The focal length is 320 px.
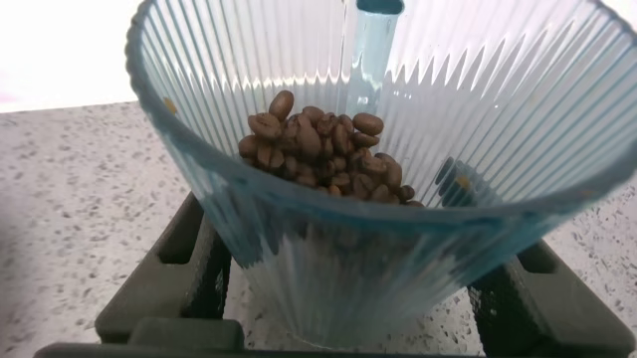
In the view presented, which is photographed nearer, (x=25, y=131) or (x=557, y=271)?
(x=557, y=271)

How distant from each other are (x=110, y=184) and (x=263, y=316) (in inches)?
4.25

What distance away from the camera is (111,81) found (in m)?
0.200

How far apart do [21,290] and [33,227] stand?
31 mm

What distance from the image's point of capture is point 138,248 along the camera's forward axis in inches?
6.11

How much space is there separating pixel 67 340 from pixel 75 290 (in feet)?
0.067

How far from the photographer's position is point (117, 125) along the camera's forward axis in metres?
0.193

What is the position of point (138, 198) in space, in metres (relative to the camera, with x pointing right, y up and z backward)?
(-0.093, -0.008, -0.169)

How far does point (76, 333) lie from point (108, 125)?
0.116m

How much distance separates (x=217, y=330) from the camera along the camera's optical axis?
62mm

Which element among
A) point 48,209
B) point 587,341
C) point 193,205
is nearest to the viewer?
point 587,341

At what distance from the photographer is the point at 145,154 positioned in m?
0.184

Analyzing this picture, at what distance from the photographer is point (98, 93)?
0.203 metres

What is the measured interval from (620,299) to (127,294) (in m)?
0.223

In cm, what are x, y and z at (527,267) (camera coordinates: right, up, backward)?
(5.4, -2.2, -8.1)

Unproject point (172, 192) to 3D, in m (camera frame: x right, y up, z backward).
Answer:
(-0.077, -0.005, -0.173)

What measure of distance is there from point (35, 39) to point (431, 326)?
248 millimetres

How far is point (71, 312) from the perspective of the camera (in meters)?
0.138

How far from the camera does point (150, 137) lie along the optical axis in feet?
0.622

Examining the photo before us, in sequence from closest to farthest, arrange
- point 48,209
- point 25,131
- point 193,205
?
1. point 193,205
2. point 48,209
3. point 25,131

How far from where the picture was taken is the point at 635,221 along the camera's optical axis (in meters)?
0.193

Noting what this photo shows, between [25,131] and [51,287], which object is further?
[25,131]

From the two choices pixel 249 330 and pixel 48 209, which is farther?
pixel 48 209
